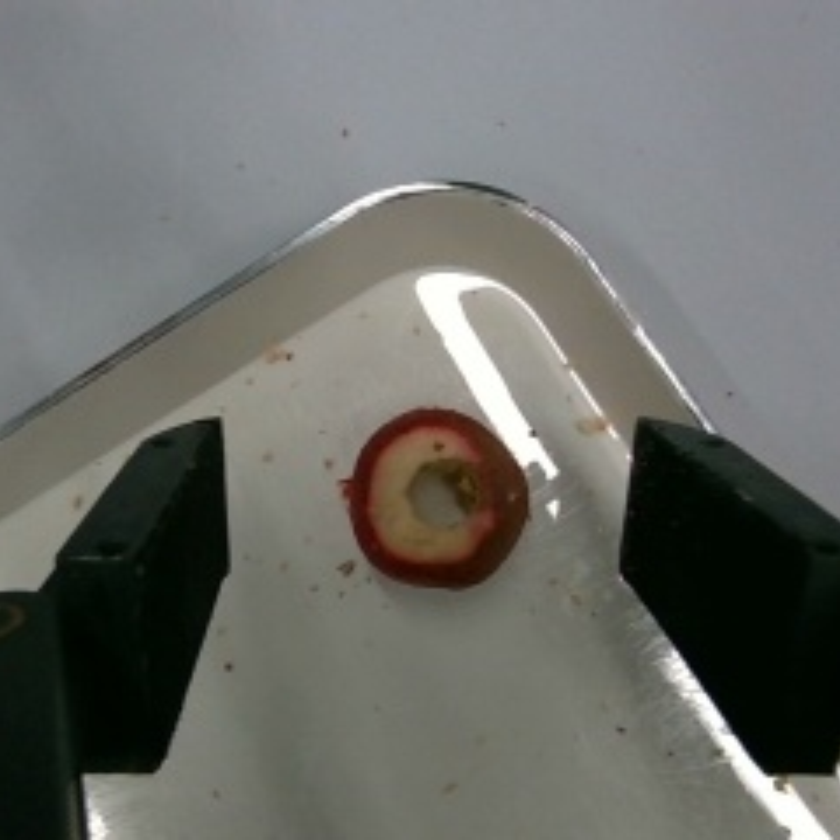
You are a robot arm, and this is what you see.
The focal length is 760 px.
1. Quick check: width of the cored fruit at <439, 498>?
Something like 0.028 meters.
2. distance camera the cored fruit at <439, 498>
The depth is 0.120 meters.
